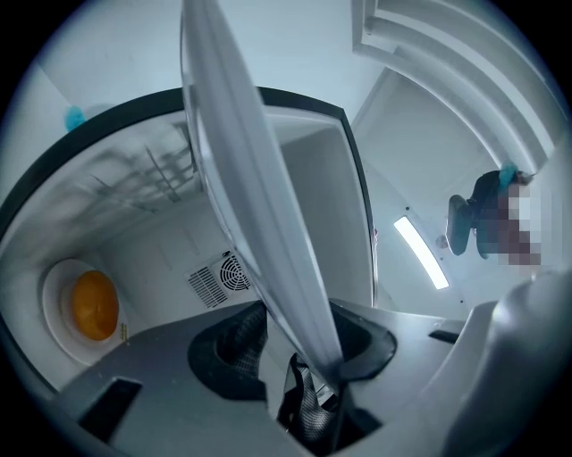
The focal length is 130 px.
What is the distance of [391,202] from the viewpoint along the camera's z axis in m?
1.739

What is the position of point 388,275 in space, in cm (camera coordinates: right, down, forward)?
(196.2, 89.3, 219.3)

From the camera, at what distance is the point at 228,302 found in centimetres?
22.3

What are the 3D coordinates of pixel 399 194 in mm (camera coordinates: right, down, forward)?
(1630, -520, 1608)

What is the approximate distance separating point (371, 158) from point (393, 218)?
98.9cm

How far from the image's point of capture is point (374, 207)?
6.585 feet

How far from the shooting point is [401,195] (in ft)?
5.139

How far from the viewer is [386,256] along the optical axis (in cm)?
212.4

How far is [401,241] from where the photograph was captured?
5.956 feet

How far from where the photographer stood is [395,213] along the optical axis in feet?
5.777

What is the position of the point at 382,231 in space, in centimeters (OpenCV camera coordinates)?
(162.7, 3.5, 204.3)

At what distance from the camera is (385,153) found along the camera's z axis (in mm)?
1501

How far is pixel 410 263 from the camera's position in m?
1.784
